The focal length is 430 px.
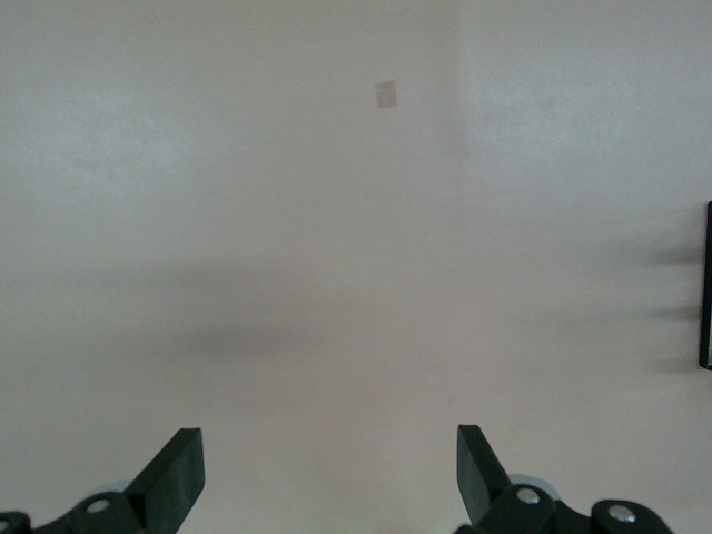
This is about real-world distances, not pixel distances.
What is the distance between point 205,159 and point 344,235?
0.654ft

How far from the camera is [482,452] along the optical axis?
0.126 m

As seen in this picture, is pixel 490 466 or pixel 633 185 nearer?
pixel 490 466

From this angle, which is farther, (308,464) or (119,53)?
(308,464)

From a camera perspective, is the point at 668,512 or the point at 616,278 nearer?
the point at 616,278

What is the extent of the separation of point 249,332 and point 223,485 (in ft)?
0.793

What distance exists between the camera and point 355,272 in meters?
0.566

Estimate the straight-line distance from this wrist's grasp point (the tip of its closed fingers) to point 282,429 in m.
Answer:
0.485

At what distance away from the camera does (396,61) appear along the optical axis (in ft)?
1.693

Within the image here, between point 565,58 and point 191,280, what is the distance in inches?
21.42

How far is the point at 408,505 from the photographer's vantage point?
0.630 meters

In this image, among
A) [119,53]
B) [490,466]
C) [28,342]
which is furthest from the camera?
[28,342]

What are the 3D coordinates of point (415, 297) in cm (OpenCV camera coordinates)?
(7.4, 3.4, 57.1)

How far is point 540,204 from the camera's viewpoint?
1.791ft

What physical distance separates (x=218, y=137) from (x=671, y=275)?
61.0cm

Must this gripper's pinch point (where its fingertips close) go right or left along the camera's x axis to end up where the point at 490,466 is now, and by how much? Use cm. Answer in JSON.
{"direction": "right", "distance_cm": 4.6}

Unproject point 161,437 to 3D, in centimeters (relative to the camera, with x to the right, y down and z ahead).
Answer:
(-28.4, 23.8, 61.5)

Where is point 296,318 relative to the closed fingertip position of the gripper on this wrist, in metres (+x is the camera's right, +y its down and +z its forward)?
(-0.074, 0.001, 0.415)

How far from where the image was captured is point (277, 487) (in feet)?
2.059

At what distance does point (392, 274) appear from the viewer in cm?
56.6

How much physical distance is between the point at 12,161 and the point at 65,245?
0.391 feet

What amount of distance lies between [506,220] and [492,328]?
0.145 meters

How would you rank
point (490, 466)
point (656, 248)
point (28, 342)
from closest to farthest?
1. point (490, 466)
2. point (656, 248)
3. point (28, 342)

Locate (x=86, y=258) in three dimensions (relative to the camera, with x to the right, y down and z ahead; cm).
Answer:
(-36.3, -1.8, 56.8)

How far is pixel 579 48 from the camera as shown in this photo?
510mm

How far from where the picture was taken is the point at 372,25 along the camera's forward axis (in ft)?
1.668

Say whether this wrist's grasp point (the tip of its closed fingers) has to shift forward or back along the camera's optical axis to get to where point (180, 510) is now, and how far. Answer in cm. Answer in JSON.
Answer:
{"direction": "back", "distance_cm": 3.5}
